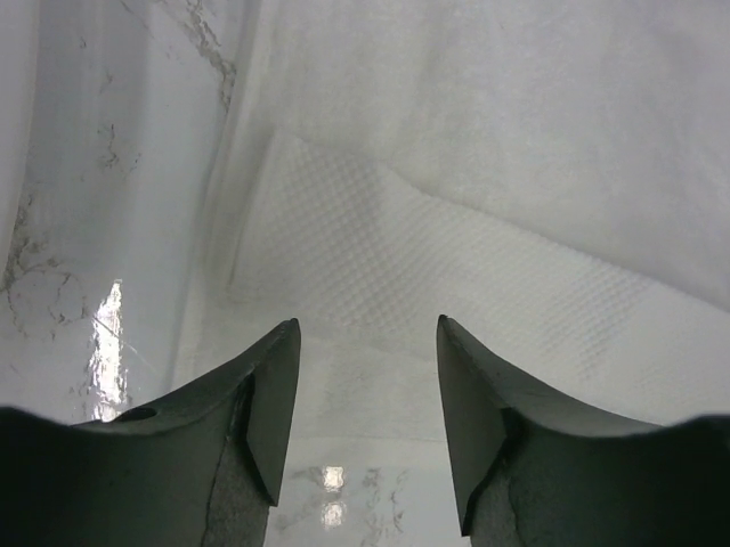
Prompt: Need the farther of point (342, 239) and point (184, 425) from the camera.
Response: point (342, 239)

Prompt: Point (670, 374) — depth in metres? A rough figure will do.
Response: 0.29

Prompt: From point (371, 250), how far is point (342, 54) in metres? A rough figure will do.
Response: 0.10

Prompt: In this picture, how far from the camera is point (187, 221) in metres? A rough figure will do.
Response: 0.20

